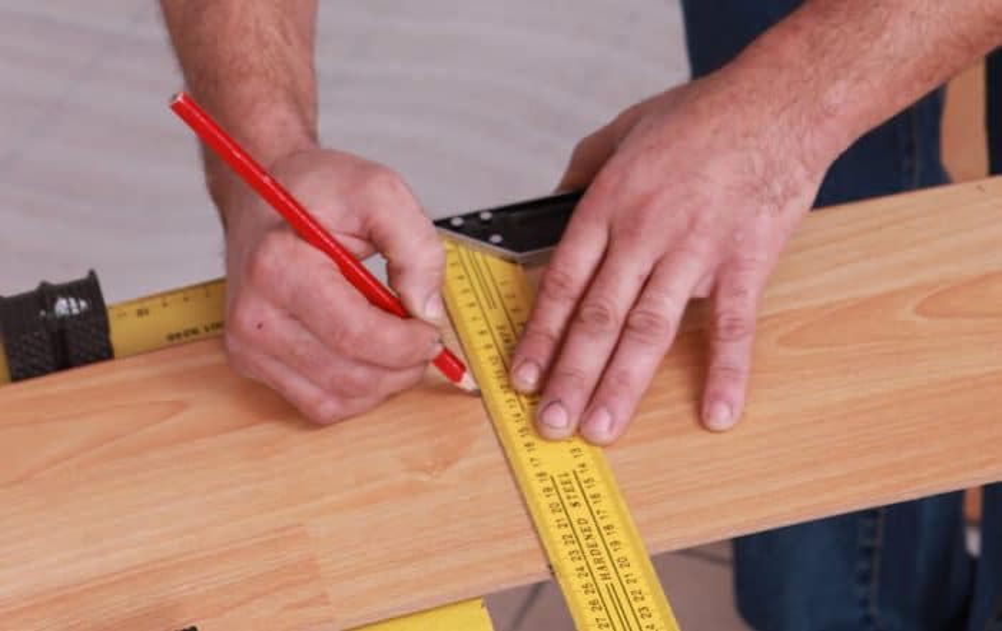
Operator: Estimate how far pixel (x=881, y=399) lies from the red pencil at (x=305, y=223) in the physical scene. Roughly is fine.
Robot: The distance of the red pencil at (x=305, y=223) from pixel (x=881, y=399) is about 10 in.
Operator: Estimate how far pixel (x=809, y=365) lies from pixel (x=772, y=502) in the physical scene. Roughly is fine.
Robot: The distance of pixel (x=772, y=502) from pixel (x=809, y=365) is about 3 in.
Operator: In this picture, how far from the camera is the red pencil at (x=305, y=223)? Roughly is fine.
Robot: In this image, the depth of the red pencil at (x=305, y=223) is roughly 37 in.
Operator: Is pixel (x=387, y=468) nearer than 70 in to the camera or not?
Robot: Yes.
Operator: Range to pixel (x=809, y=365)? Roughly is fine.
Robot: The distance from the camera to pixel (x=809, y=365) is 39 in.
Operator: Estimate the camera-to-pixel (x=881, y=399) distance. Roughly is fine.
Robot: The range from the camera to pixel (x=881, y=399) is 38 in.
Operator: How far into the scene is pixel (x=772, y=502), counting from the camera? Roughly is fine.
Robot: The z-distance from the camera to pixel (x=772, y=502) is 36 in.
